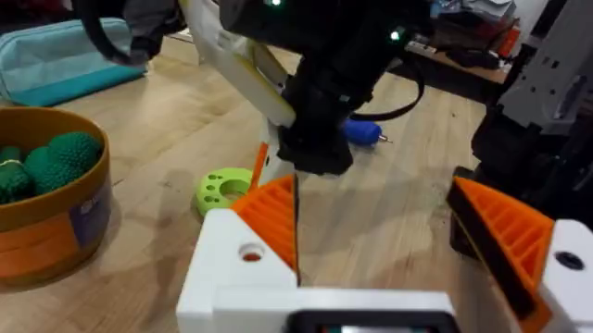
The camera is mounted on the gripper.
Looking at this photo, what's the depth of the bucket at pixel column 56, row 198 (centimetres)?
24.2 cm.
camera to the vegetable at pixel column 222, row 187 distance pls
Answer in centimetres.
39.6 cm.
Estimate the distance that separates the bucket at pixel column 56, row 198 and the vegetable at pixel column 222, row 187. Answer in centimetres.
17.7 cm.
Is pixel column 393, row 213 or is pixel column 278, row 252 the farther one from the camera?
Pixel column 393, row 213.
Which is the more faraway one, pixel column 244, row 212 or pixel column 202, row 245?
Pixel column 244, row 212.
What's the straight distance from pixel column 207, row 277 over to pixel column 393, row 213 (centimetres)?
38.0 cm.
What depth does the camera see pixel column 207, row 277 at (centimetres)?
9.7 cm.
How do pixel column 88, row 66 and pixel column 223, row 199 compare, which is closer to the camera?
Pixel column 223, row 199.
